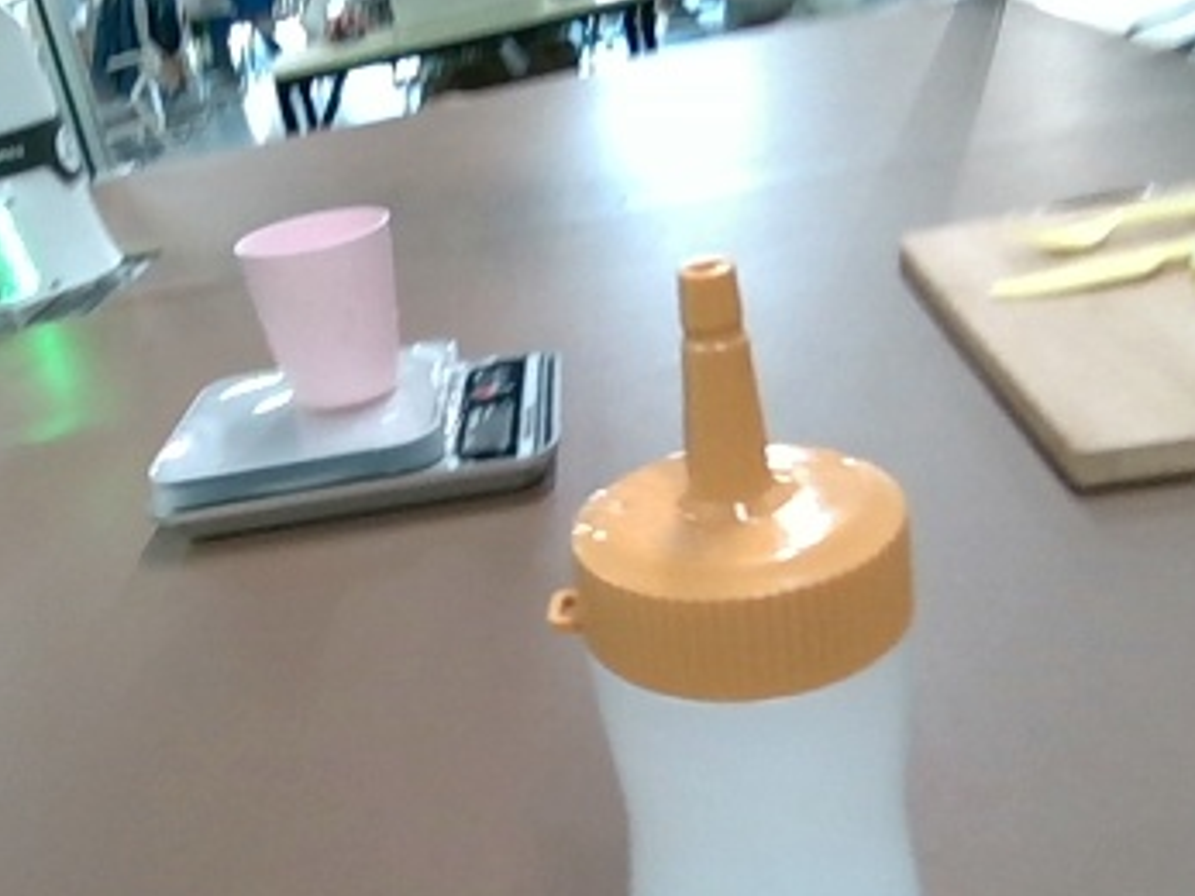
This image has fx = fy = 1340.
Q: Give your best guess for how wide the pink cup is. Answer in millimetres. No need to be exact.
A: around 65 mm
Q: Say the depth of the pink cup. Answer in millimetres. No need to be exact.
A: around 628 mm
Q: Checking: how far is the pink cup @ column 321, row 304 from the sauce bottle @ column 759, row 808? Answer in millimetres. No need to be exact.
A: around 462 mm
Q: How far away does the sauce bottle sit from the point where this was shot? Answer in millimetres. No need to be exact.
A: around 212 mm
